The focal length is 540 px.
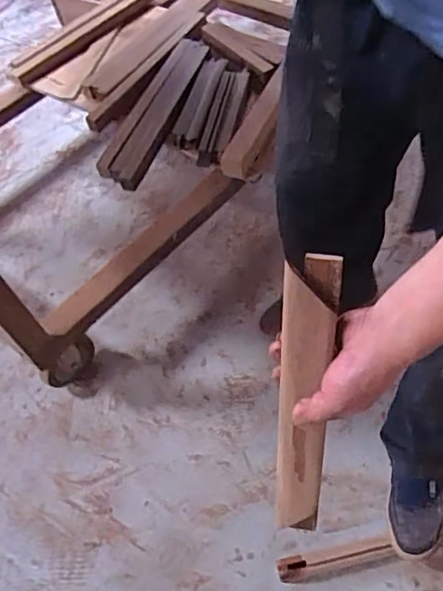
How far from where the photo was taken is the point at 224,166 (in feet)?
3.529

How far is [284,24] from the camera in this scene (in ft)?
5.754

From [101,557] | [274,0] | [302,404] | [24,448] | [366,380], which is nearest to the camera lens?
[366,380]

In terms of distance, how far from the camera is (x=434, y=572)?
82.7cm

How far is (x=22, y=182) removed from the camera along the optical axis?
1510 millimetres

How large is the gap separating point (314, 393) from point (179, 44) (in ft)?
3.778

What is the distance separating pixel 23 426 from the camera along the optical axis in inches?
42.04

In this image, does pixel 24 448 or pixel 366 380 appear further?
pixel 24 448

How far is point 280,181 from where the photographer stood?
73.2 cm

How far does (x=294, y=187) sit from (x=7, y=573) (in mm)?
787

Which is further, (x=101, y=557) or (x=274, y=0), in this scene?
(x=274, y=0)

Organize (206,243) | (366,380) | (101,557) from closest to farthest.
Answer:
(366,380)
(101,557)
(206,243)

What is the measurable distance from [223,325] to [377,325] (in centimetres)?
72.6

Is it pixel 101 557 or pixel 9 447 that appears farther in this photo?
pixel 9 447

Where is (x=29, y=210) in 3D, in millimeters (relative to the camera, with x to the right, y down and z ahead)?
(-488, -216, 1432)

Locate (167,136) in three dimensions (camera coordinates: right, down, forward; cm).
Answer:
(-11.5, -34.4, 119.0)

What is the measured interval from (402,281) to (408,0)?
23.9 centimetres

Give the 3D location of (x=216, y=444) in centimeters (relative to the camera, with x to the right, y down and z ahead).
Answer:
(-0.7, 27.7, 98.9)

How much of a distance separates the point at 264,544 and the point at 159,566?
178mm

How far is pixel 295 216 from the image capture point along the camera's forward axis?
2.429ft

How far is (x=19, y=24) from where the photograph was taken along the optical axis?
6.315 ft

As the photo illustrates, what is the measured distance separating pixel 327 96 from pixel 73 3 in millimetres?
1682

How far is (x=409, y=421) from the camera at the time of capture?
77.0 cm
